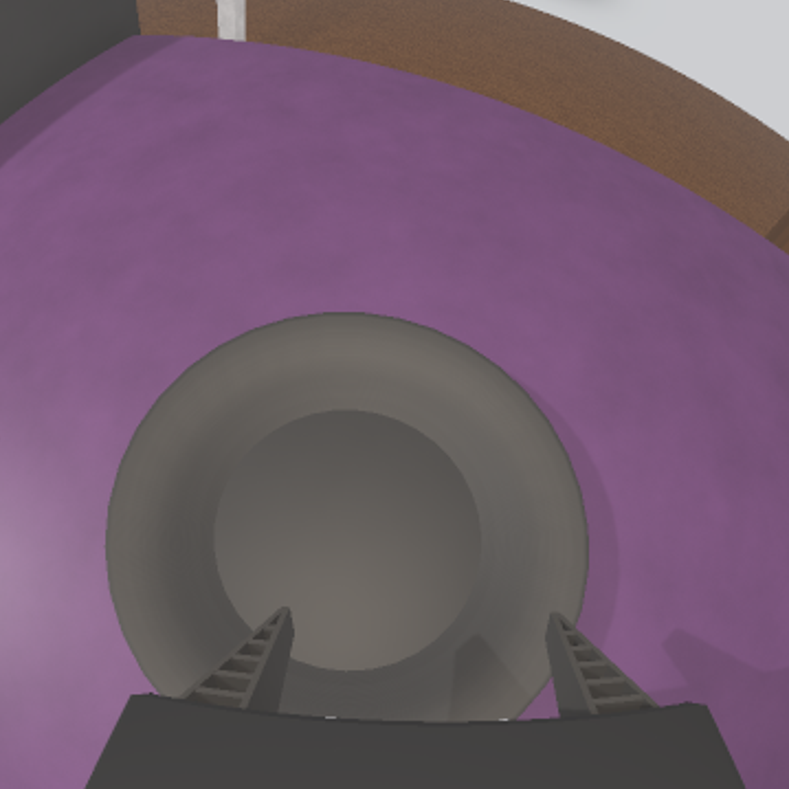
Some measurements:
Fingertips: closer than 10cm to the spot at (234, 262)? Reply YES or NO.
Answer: NO
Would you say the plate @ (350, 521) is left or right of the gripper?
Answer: Left
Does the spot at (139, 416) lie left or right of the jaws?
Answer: Left
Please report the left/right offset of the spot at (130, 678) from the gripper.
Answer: Left 0.131m
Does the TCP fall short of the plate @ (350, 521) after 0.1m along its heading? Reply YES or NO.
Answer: NO
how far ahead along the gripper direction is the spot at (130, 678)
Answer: 0.014m
